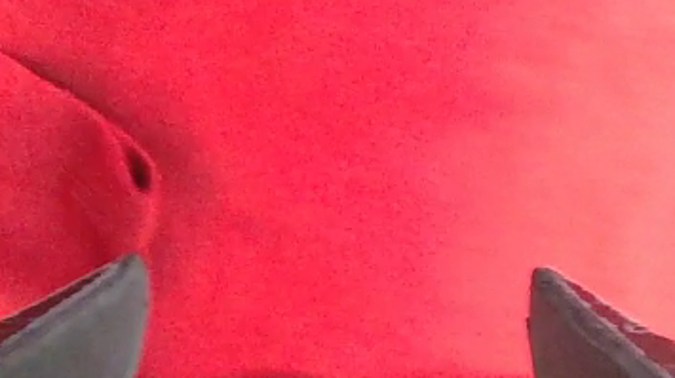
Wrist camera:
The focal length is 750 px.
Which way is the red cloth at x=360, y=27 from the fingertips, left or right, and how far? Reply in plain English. 0.4 cm right.
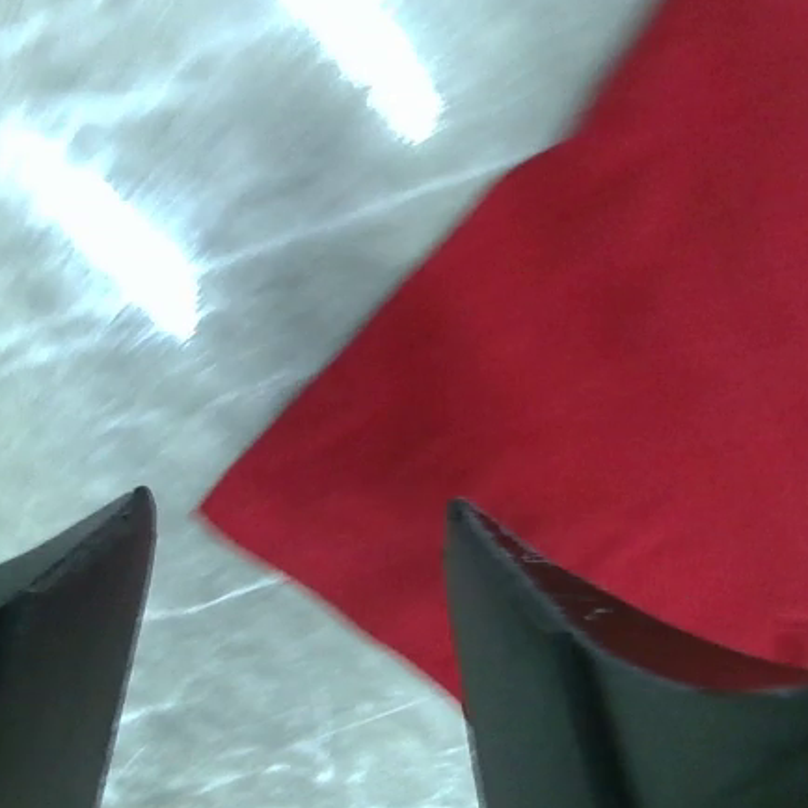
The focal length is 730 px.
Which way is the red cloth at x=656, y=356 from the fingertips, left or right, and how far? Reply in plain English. 10.2 cm right.
